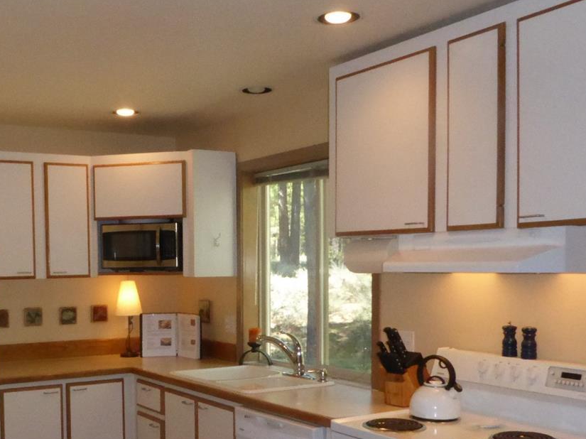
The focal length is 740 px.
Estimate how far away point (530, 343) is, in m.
2.747
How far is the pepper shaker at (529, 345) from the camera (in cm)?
277.7
